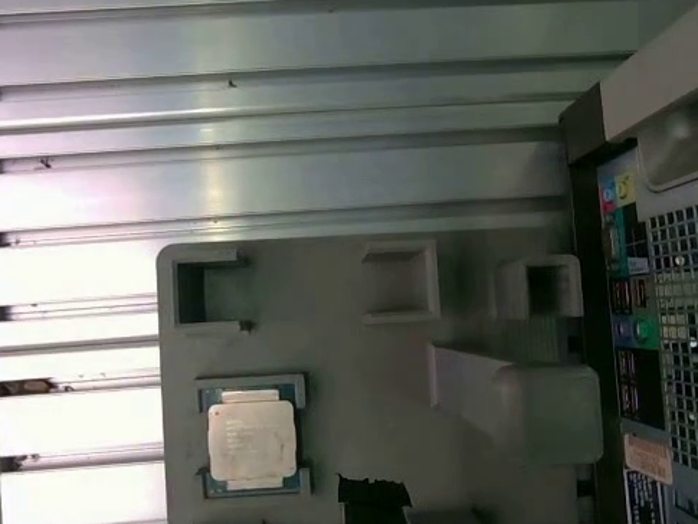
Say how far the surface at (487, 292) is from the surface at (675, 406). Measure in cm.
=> 10.2 centimeters
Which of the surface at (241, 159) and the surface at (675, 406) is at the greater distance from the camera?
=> the surface at (241, 159)
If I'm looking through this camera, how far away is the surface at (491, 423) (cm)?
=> 18.1 centimeters
